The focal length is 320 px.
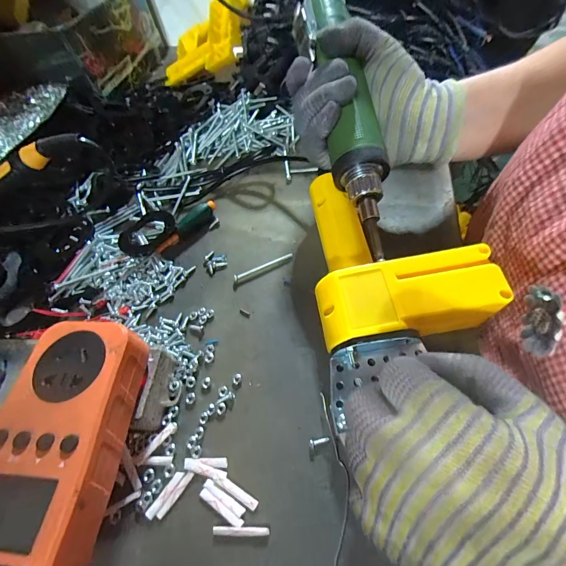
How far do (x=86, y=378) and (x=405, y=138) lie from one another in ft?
0.881

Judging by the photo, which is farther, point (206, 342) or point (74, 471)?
point (206, 342)

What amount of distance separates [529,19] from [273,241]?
3.234 feet

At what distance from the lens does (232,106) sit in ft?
1.341

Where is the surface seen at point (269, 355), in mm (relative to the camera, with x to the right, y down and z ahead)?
(-10, 55, 247)

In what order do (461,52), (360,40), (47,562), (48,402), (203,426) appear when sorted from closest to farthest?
1. (47,562)
2. (48,402)
3. (203,426)
4. (360,40)
5. (461,52)

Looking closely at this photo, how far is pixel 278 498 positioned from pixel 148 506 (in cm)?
7.8

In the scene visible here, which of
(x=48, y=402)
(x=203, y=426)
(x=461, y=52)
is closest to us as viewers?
(x=48, y=402)

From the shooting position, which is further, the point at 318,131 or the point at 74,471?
the point at 318,131

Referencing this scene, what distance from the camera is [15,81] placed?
1.502 ft

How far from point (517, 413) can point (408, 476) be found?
0.061 metres

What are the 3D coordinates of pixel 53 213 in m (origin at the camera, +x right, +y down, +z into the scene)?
(-0.258, -0.078, 0.364)

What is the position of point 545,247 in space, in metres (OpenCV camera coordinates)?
(0.143, -0.019, 0.177)

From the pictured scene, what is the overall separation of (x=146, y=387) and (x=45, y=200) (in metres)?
0.290

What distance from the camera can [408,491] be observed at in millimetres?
132

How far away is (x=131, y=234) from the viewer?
0.327 meters

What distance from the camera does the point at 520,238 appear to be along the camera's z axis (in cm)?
19.8

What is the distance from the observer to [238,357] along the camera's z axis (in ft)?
0.809

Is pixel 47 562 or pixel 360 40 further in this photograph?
pixel 360 40

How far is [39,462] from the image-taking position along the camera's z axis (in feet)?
0.513

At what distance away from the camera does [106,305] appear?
28.3 cm

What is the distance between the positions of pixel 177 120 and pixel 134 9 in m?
0.247

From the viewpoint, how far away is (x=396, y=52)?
241 mm
